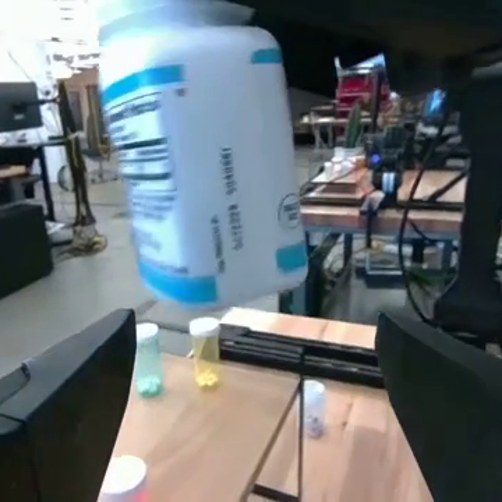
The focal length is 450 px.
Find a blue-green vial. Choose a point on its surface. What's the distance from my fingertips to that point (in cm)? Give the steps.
Where the fingertips would meet: at (266, 333), depth: about 11.0 cm
Blue-green vial: at (148, 357), depth: about 40.3 cm
Forward = object depth - fingertip depth = 40.3 - 11.0 = 29.3 cm
Right of the fingertips: about -7.8 cm
Down from the fingertips: about 7.3 cm
Total distance = sqrt(forward^2 + right^2 + down^2) = sqrt(29.3^2 + (-7.8)^2 + 7.3^2) = 31.2 cm
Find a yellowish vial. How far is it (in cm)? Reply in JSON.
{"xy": [204, 328], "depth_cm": 40.3}
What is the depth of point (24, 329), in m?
2.714
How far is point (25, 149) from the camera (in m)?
3.690
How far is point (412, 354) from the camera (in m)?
0.090
